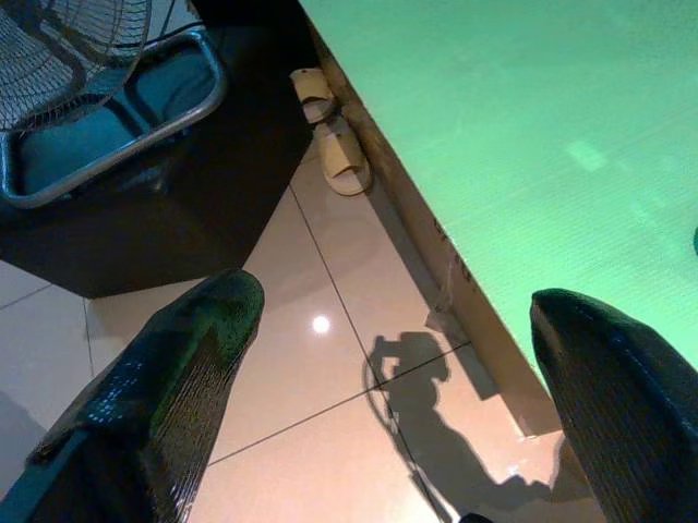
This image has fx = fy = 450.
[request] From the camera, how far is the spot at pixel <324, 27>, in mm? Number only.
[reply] 366
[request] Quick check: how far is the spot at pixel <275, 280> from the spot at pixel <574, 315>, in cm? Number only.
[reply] 83.0
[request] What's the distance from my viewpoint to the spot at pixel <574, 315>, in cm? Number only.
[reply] 8.7
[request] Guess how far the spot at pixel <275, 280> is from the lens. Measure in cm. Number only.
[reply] 89.1
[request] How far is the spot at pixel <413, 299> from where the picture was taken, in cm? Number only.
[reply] 83.0
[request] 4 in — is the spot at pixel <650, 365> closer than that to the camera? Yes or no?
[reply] yes
